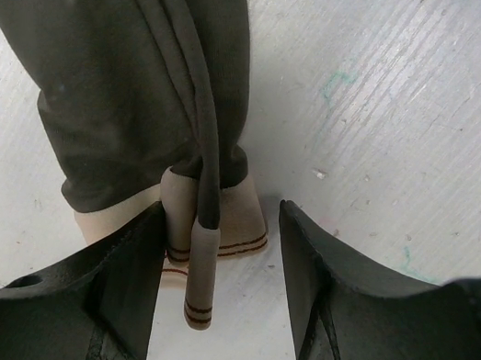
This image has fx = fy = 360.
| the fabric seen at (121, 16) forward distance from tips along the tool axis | 0.044 m |
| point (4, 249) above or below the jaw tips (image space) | Below |
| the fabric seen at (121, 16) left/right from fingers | Left 0.037 m |
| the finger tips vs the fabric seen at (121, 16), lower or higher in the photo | Lower |
